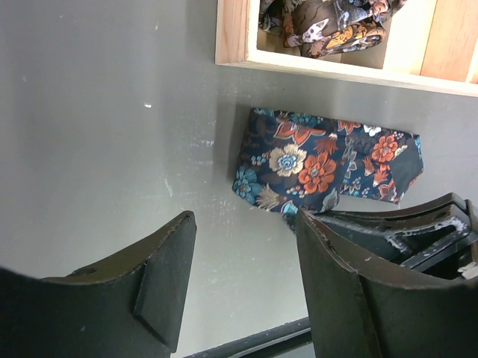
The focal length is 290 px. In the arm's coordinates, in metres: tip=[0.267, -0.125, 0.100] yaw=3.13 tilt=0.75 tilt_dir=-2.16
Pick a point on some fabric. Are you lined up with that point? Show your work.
Fabric: at (301, 159)
Spot straight below the gripper: (194, 178)
Gap right in the picture ≈ 0.067 m
Gap up in the picture ≈ 0.017 m
Picture right, in the arm's axes = (cos(yaw), sin(yaw)) = (cos(3.13), sin(3.13)) = (-1.000, 0.012)
Picture up, in the arm's axes = (-sin(yaw), cos(yaw)) = (-0.012, -1.000)
Move = gap right × picture right + gap up × picture up = 0.067 × (-1.000, 0.012) + 0.017 × (-0.012, -1.000) = (-0.067, -0.016) m
New position = tip + move = (0.267, -0.125) + (-0.067, -0.016) = (0.200, -0.141) m
Length of the move = √((-0.067)² + (-0.016)²) = 0.069 m
Lined up (within 0.02 m)? 0.069 ≥ 0.02, so no
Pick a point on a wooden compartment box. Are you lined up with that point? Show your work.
Wooden compartment box: at (427, 52)
Spot straight below the gripper: (194, 178)
Gap right in the picture ≈ 0.242 m
Gap up in the picture ≈ 0.105 m
Picture right, in the arm's axes = (cos(yaw), sin(yaw)) = (cos(3.13), sin(3.13)) = (-1.000, 0.012)
Picture up, in the arm's axes = (-sin(yaw), cos(yaw)) = (-0.012, -1.000)
Move = gap right × picture right + gap up × picture up = 0.242 × (-1.000, 0.012) + 0.105 × (-0.012, -1.000) = (-0.243, -0.102) m
New position = tip + move = (0.267, -0.125) + (-0.243, -0.102) = (0.024, -0.227) m
Length of the move = √((-0.243)² + (-0.102)²) = 0.264 m
Lined up (within 0.02 m)? 0.264 ≥ 0.02, so no
